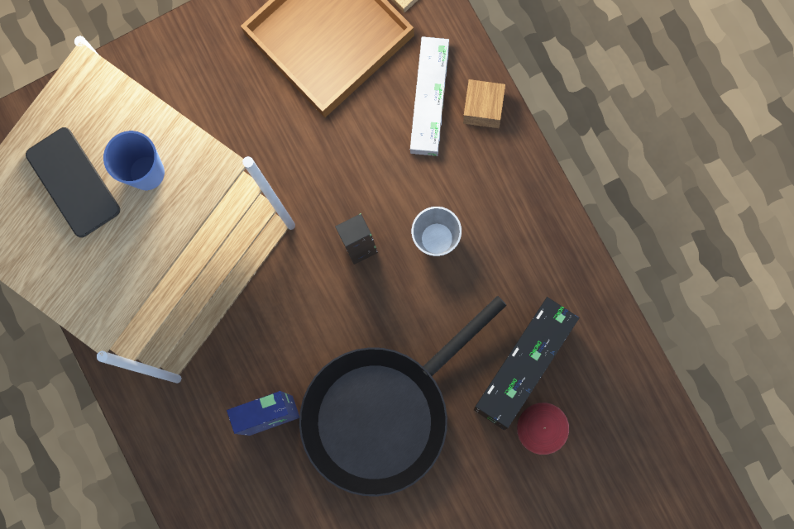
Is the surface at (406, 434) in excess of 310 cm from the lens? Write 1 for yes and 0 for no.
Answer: 0
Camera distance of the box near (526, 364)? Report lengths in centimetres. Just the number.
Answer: 222
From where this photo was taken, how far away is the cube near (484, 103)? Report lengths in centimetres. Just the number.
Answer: 238
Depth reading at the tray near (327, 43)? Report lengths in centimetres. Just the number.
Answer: 246
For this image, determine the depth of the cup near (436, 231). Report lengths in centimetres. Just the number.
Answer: 241
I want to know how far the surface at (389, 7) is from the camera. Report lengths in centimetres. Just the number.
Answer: 242
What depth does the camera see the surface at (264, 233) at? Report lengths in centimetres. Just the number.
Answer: 241
